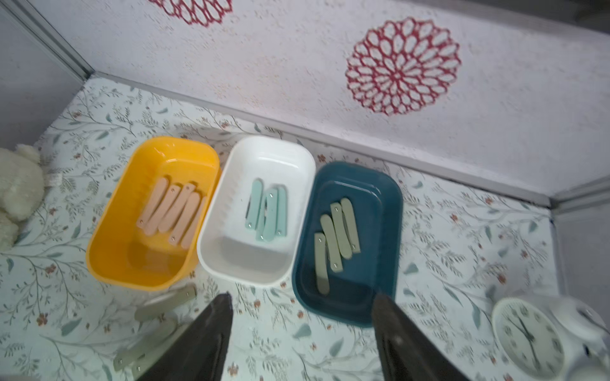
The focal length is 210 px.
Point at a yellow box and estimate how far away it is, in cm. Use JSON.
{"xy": [109, 231], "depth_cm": 37.1}
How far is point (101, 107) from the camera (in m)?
0.509
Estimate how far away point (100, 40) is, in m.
0.465
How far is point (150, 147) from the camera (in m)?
0.417
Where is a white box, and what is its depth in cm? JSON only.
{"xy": [227, 165], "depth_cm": 39.5}
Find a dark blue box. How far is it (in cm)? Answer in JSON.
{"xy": [389, 204], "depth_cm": 41.9}
